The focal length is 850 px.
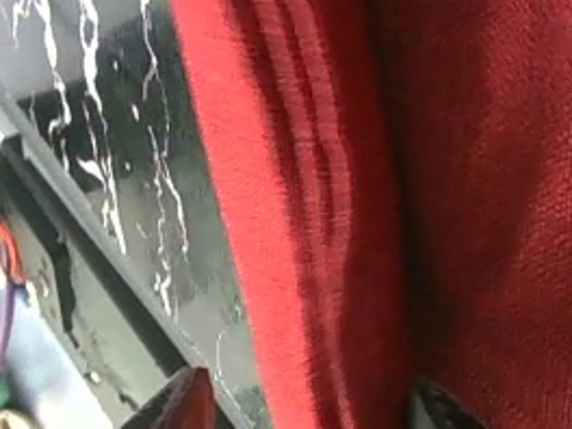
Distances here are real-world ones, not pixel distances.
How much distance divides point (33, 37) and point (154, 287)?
0.104 metres

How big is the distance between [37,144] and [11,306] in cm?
19.7

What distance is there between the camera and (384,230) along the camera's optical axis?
0.144 metres

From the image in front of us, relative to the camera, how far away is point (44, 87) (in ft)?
1.112

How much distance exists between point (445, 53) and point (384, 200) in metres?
0.026

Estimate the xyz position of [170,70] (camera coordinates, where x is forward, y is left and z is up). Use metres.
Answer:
(0.236, 0.031, 0.039)

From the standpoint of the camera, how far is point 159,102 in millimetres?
251

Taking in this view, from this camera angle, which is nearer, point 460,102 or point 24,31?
point 460,102

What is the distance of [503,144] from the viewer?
0.443 ft

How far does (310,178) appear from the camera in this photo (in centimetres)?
13.5

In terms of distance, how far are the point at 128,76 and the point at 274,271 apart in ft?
0.443

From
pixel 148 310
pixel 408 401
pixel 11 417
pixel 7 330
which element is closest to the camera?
pixel 408 401

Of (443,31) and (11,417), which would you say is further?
(11,417)

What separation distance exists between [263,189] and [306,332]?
2.5 centimetres

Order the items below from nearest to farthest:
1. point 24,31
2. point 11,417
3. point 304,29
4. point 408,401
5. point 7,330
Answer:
point 304,29, point 408,401, point 24,31, point 7,330, point 11,417

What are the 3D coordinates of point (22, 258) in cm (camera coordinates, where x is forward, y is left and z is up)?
(45.5, 14.0, -2.4)

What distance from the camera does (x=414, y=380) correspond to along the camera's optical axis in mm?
147

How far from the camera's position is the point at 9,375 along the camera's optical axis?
745 mm

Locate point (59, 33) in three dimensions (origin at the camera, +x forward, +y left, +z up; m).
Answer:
(0.300, 0.078, 0.062)

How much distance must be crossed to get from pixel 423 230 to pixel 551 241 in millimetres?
26

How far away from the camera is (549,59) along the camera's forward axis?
12.3cm

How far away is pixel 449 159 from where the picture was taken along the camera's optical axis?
144 mm

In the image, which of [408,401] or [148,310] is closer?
[408,401]
